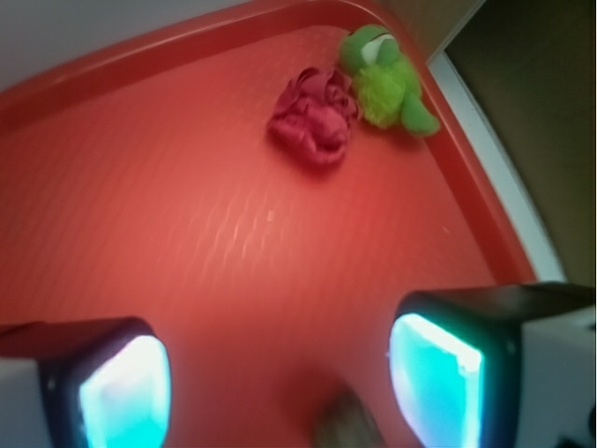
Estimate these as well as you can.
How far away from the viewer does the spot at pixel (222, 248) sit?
0.172 m
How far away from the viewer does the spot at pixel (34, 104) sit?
0.169 m
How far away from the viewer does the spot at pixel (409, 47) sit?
0.191 m
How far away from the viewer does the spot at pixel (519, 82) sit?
0.181 m
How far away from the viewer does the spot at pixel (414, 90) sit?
0.165 m
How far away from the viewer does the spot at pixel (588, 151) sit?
0.159 m
